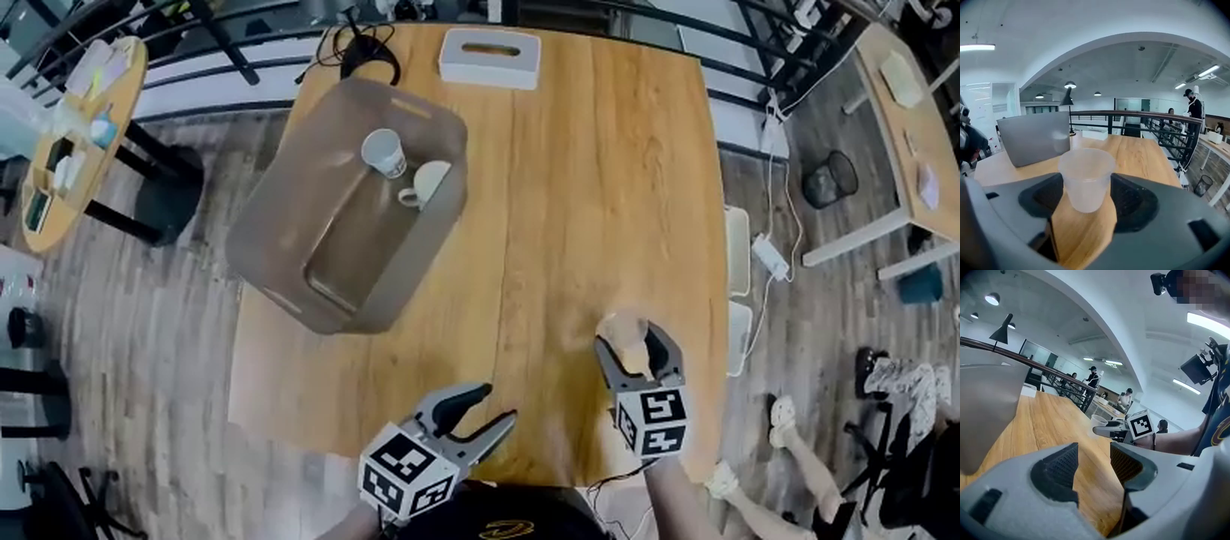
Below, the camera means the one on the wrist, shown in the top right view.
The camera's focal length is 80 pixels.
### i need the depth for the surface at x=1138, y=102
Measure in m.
5.43 m

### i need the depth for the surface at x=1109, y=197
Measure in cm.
20 cm

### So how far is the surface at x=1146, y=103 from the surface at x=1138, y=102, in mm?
638 mm

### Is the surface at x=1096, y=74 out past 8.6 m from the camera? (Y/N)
N

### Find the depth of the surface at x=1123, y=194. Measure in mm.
64 mm

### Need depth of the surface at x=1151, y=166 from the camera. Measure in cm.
32 cm

